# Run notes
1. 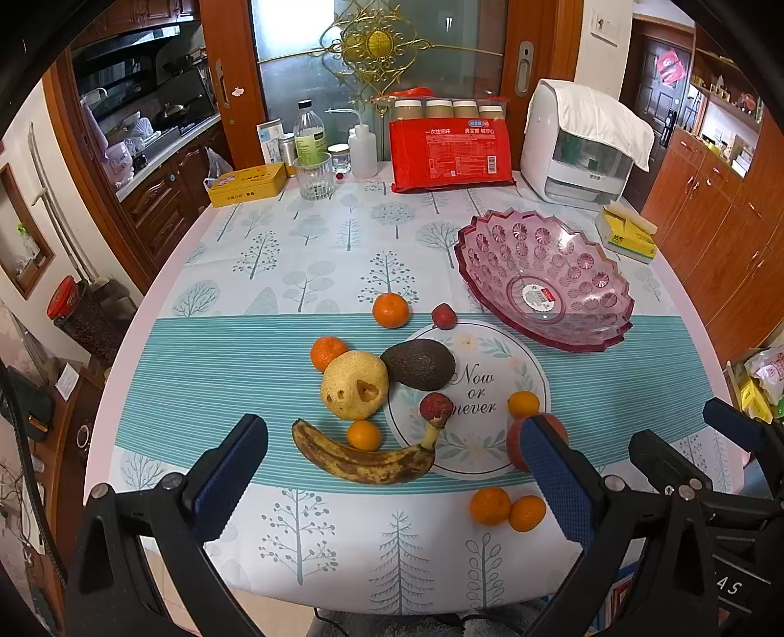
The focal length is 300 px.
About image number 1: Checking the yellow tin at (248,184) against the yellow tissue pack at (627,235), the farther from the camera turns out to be the yellow tin.
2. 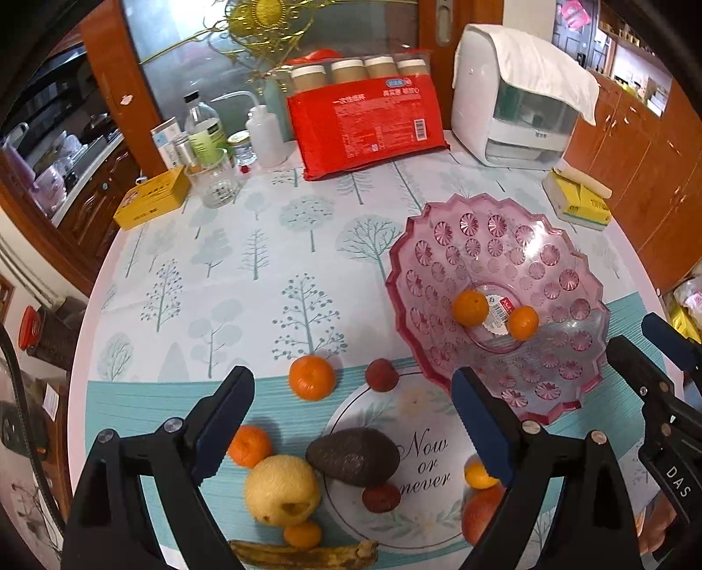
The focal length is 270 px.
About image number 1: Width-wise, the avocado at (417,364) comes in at 0.053 m.
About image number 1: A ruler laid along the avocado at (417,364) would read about 0.078 m.
